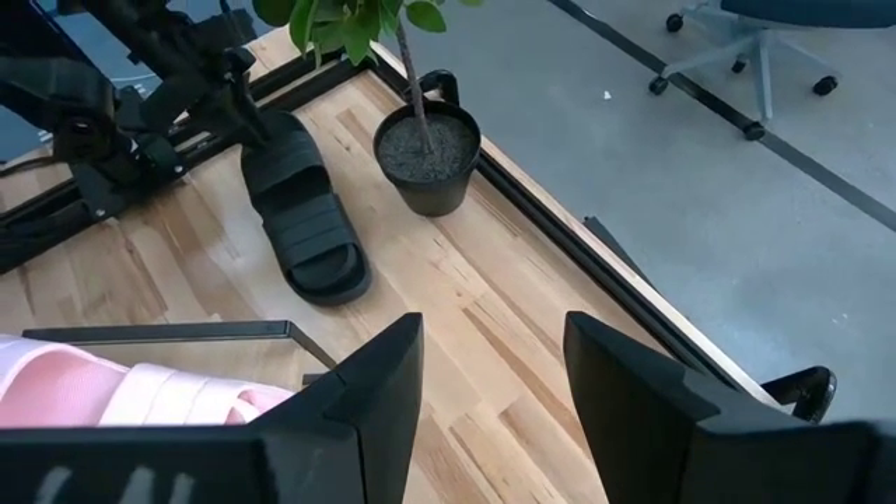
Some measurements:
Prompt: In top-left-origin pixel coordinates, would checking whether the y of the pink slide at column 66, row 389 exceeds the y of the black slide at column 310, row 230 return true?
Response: yes

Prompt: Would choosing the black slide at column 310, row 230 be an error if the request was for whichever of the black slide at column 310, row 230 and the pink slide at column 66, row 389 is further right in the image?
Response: no

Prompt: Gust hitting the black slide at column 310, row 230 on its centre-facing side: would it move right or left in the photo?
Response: left

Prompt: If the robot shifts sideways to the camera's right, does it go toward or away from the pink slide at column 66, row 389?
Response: away from

